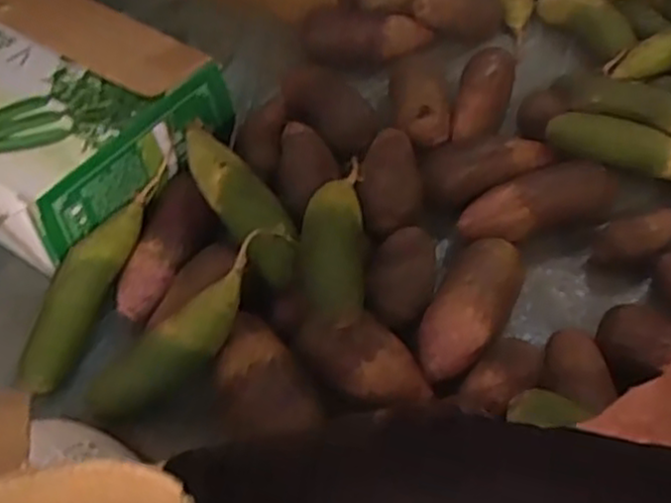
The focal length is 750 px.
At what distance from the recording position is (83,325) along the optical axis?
2.478ft

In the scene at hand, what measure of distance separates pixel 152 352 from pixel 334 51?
522 mm

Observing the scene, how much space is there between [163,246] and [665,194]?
58.0 cm

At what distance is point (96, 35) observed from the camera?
0.860 m

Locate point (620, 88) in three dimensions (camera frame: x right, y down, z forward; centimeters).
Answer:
(33.0, -18.9, 85.6)

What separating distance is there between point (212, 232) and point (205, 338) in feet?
0.478

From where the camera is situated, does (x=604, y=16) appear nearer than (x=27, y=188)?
No

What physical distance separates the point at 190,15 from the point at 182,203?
0.388 m

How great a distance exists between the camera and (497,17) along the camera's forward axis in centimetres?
103.8

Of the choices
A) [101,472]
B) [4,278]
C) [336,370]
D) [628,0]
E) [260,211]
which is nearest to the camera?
[101,472]

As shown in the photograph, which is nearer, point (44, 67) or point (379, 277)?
point (379, 277)

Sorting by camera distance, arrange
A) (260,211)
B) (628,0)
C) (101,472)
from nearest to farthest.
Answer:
(101,472) < (260,211) < (628,0)

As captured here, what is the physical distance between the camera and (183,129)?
32.87 inches

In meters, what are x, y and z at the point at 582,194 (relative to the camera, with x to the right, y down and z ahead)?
(0.279, -0.064, 0.839)

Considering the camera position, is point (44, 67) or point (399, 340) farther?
point (44, 67)

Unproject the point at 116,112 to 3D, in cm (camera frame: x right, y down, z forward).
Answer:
(-22.3, -14.2, 78.1)

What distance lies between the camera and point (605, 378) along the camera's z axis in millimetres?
696

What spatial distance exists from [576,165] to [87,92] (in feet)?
1.787

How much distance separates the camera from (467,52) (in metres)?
0.990

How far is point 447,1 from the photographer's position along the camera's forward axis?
3.232ft

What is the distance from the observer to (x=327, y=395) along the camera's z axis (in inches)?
26.39

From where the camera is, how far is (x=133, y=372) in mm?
688

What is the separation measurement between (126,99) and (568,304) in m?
0.520
